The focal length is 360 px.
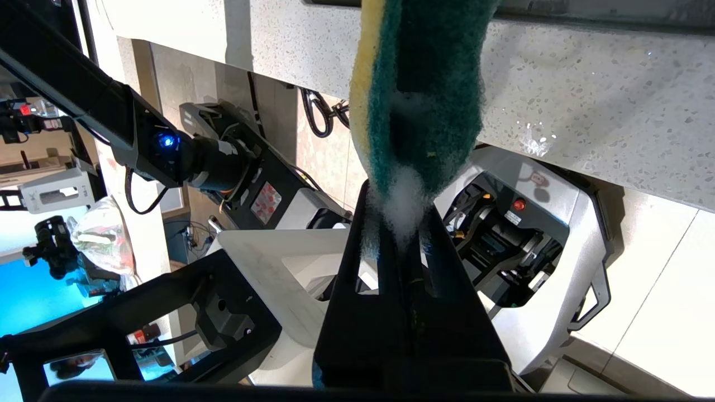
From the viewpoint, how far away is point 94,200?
1760 mm

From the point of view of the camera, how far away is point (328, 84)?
44.7 cm

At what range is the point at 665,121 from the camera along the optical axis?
0.234 metres

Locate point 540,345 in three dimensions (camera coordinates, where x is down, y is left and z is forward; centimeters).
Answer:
(39.3, -49.0, 97.3)

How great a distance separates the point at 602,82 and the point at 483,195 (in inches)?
31.20

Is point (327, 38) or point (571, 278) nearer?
point (327, 38)

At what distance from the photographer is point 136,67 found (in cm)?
99.7

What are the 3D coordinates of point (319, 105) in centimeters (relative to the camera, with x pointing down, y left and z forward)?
(-45.1, 19.3, 170.2)

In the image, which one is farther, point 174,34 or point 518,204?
point 518,204

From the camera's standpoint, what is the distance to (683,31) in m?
0.221

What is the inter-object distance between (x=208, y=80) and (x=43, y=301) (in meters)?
2.720

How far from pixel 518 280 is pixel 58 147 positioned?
3126 millimetres

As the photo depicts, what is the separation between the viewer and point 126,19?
870 mm

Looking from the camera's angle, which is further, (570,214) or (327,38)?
(570,214)

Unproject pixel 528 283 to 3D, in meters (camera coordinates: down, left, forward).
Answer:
(0.236, -0.480, 1.023)

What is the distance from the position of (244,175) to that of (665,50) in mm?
550

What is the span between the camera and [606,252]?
84.4 centimetres

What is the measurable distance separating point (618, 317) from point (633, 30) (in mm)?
1089

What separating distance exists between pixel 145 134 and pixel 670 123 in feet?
1.754

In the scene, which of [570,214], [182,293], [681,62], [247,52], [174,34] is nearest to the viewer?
[681,62]

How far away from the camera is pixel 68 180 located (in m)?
1.668

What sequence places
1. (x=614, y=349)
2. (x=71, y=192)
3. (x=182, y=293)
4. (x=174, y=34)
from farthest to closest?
(x=71, y=192), (x=614, y=349), (x=174, y=34), (x=182, y=293)

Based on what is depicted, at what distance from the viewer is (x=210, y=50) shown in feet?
2.063
